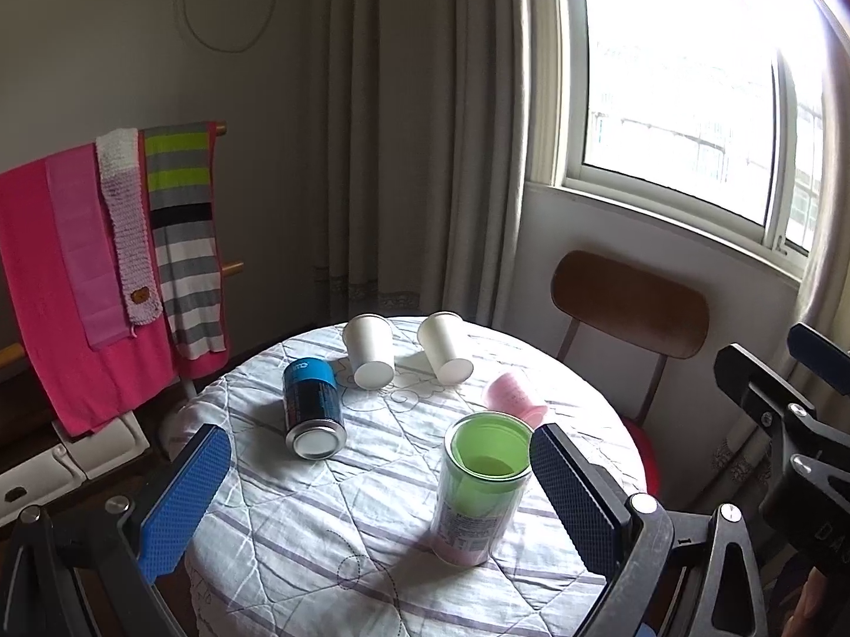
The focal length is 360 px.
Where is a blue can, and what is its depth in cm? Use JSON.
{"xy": [312, 398], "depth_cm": 36.4}
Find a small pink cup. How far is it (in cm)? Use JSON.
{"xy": [514, 395], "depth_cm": 37.9}
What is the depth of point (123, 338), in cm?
83.8
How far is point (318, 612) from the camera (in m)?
0.212
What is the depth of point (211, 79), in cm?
100.9
